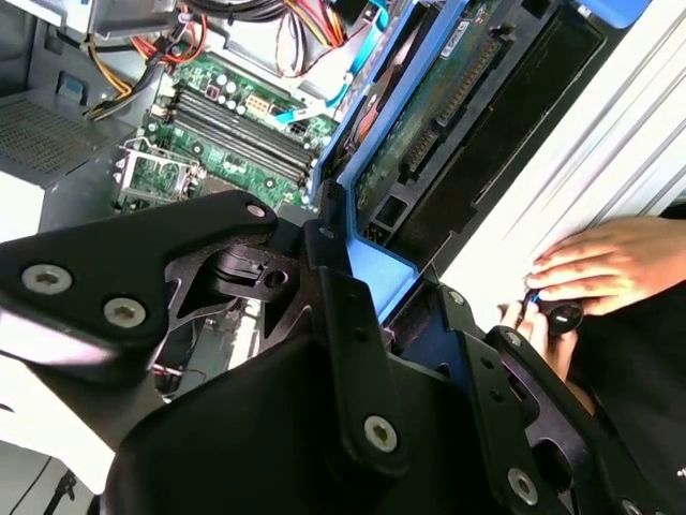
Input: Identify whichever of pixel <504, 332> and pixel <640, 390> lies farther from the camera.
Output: pixel <640, 390>
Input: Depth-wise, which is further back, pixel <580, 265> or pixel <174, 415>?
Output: pixel <580, 265>
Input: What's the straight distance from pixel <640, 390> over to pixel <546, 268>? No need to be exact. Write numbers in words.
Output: two hundred fifty millimetres
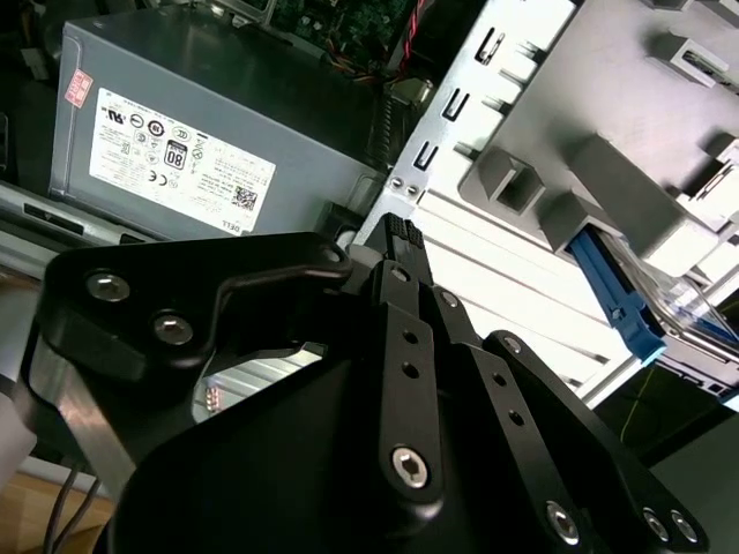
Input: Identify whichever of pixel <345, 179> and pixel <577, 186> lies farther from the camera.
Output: pixel <577, 186>
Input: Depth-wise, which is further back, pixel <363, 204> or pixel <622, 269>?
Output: pixel <622, 269>
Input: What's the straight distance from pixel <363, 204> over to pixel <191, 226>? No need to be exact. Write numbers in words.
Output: eighty-four millimetres
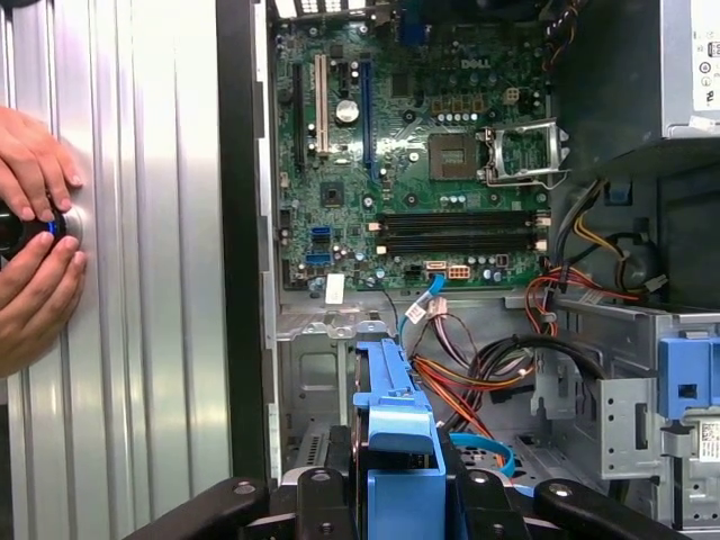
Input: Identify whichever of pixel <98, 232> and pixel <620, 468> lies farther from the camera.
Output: pixel <98, 232>
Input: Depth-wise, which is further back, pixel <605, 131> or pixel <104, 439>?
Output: pixel <104, 439>
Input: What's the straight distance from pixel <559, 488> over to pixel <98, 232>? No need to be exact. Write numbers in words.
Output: four hundred forty-four millimetres
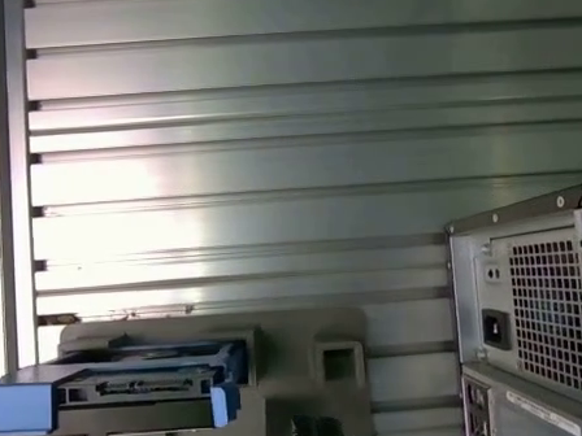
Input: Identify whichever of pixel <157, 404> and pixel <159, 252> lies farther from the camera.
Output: pixel <159, 252>
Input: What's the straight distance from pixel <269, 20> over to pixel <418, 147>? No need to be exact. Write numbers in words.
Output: one hundred forty-eight millimetres
